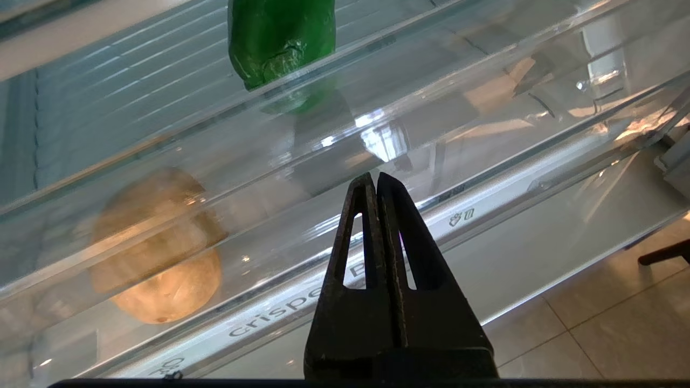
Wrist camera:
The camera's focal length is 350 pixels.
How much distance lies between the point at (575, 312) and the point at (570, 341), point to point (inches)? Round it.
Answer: 3
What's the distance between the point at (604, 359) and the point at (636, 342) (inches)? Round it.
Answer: 4
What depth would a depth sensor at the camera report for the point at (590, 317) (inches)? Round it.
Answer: 36
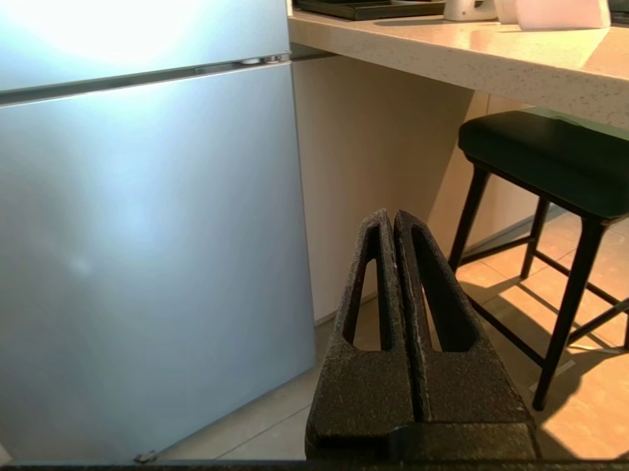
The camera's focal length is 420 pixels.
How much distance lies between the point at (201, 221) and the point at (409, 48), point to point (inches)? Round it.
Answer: 18
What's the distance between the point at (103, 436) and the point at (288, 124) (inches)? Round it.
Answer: 28
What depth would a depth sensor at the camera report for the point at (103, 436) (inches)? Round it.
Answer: 35
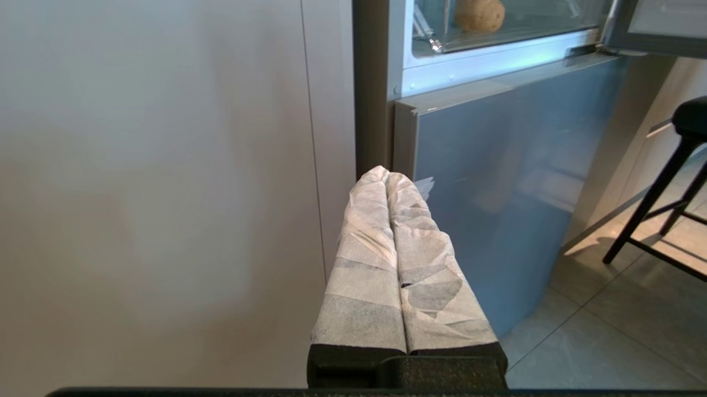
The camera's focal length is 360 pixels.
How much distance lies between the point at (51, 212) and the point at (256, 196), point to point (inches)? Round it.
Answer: 8
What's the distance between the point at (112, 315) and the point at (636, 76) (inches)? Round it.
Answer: 52
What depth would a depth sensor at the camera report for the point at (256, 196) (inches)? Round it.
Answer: 18
